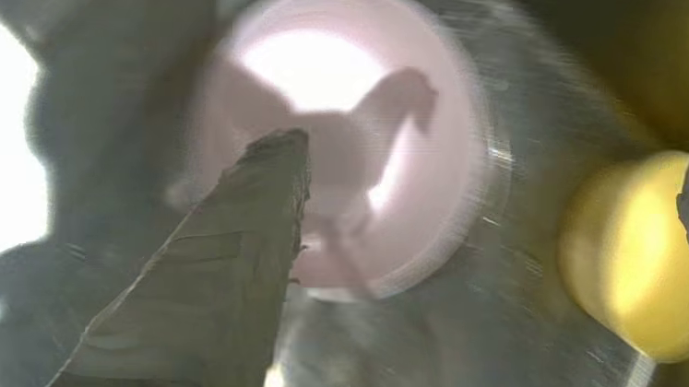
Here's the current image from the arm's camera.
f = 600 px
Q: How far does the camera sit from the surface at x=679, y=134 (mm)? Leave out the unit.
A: 349
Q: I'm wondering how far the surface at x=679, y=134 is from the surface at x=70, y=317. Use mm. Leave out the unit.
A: 344
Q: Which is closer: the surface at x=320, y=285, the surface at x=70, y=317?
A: surface at x=70, y=317
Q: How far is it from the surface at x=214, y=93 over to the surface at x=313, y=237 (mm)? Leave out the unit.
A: 80
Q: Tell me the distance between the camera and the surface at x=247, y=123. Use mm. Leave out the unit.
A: 268
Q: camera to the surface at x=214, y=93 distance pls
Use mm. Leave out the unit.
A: 264
